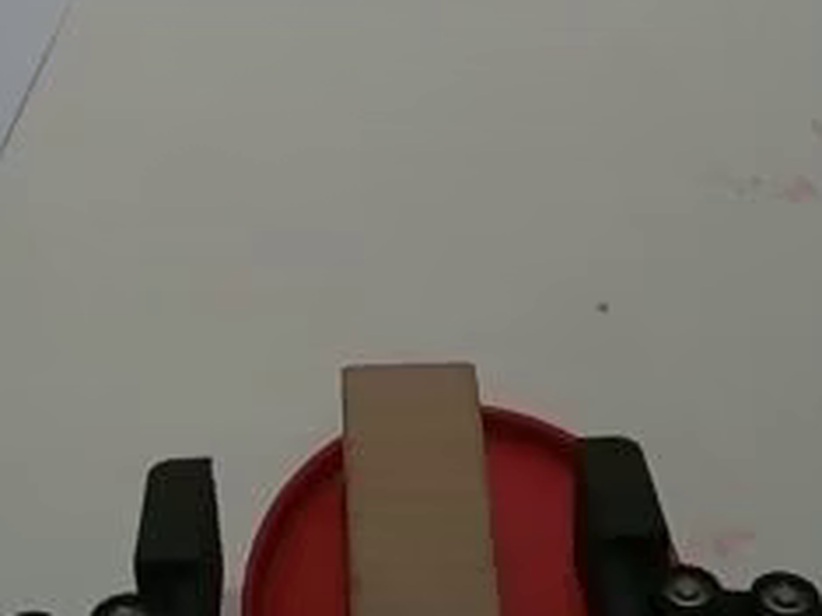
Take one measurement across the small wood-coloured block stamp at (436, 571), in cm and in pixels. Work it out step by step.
True size: about 1.7 cm
Endpoints: (349, 574), (496, 569)
Apparent size = sqrt((496 - 349)^2 + (574 - 569)^2) = 147 px
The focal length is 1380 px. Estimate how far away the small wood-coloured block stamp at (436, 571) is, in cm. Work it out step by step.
Distance = focal length * true size / apparent size = 1380 * 1.7 / 147 = 16.0 cm
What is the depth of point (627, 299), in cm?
24.4
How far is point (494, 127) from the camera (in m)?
0.27
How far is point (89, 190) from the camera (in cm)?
25.7
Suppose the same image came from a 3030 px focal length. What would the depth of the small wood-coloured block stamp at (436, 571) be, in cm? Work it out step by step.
Distance = focal length * true size / apparent size = 3030 * 1.7 / 147 = 35.0 cm
